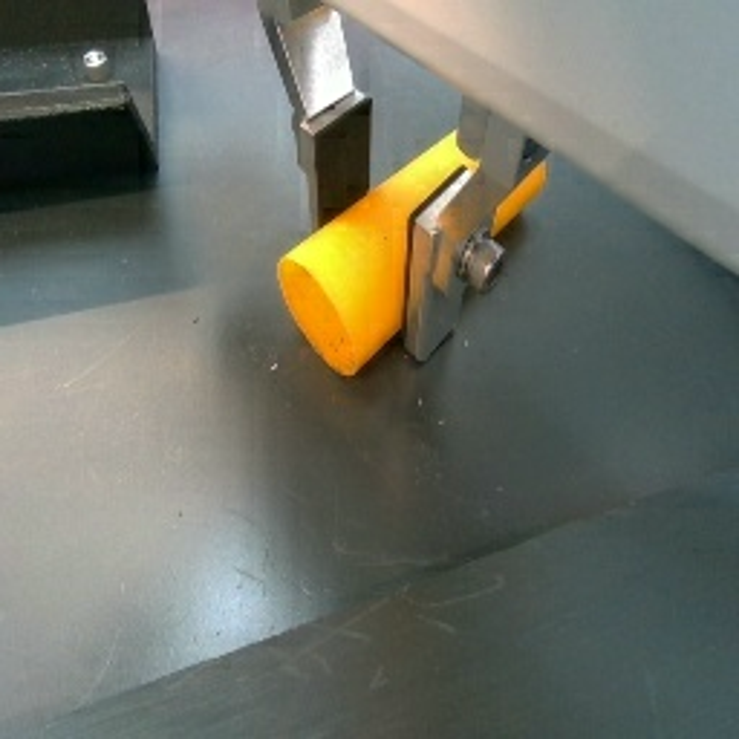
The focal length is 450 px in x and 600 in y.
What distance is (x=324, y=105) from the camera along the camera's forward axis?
13.4cm

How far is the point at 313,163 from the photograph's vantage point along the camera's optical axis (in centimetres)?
13.6

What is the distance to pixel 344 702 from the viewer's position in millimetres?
76

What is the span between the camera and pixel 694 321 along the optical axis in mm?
155

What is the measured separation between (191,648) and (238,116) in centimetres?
16.5

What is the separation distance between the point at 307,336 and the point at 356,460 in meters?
0.033

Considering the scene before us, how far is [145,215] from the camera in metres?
0.164

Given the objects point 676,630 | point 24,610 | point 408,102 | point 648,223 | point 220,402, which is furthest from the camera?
point 408,102

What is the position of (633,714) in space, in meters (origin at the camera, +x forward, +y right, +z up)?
(0.068, 0.041, -0.039)

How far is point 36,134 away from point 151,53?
0.088 metres

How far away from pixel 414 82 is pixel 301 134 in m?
0.113

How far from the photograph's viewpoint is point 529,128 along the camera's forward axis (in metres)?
0.071

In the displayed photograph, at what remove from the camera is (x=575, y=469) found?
0.126 metres

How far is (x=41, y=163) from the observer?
0.153 meters

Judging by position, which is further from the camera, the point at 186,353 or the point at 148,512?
the point at 186,353

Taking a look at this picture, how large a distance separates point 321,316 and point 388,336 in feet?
0.067

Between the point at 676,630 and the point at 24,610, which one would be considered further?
the point at 24,610

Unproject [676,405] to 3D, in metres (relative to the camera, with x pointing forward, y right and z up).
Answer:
(0.138, 0.098, -0.008)

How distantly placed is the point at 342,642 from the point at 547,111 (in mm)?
78

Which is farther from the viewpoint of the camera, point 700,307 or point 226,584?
point 700,307

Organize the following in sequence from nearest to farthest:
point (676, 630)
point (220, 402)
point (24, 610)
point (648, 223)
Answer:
point (676, 630), point (24, 610), point (220, 402), point (648, 223)

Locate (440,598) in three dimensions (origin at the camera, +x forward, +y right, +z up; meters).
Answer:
(0.091, 0.016, -0.035)

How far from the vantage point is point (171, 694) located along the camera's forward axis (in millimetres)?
82
